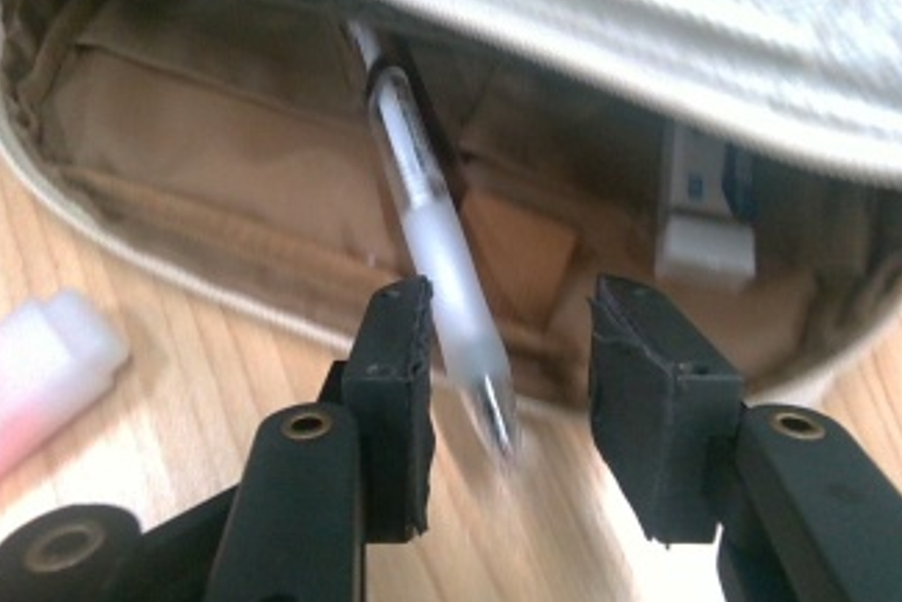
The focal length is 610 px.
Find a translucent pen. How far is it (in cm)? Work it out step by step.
Position in the image: (434, 237)
Opposite edges: (407, 247), (462, 228)
Apparent span = √((462 − 407)² + (247 − 228)²) = 58 px
Actual span ≈ 1.2 cm
Depth = focal length × actual span / apparent span = 610 × 1.2 / 58 = 12.6 cm
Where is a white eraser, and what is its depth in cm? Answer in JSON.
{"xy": [706, 228], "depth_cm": 12.4}
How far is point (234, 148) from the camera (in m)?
0.15
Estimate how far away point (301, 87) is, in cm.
15.3
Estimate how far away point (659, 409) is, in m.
0.07
